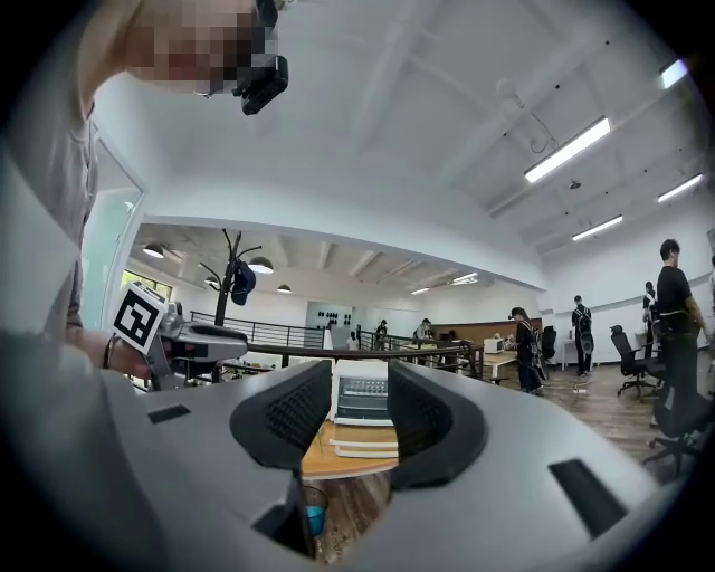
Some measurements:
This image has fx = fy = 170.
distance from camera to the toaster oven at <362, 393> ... 28.6in
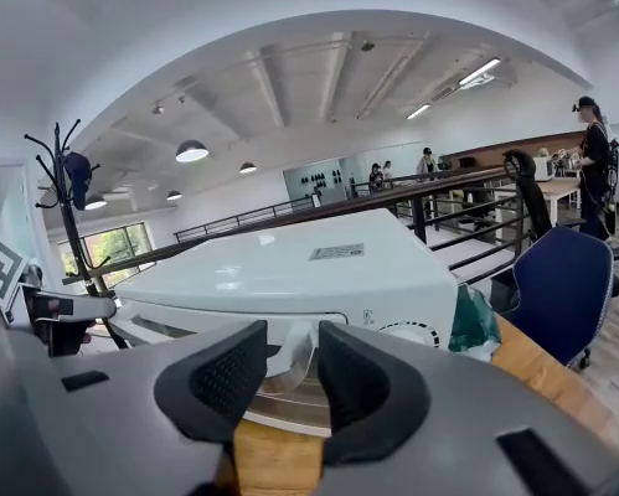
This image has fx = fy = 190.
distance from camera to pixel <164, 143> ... 138.6in
